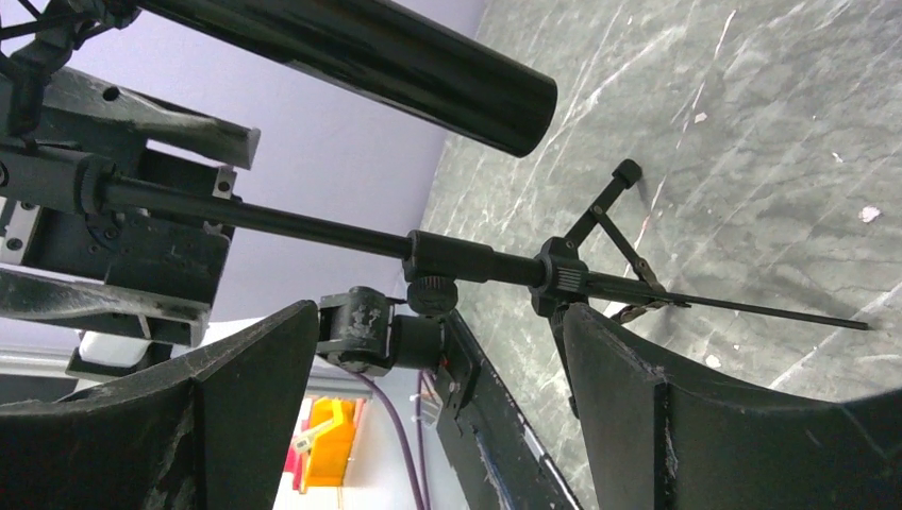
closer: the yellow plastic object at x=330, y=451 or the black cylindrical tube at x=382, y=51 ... the black cylindrical tube
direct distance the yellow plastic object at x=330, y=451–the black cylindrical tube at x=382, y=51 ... 0.958 m
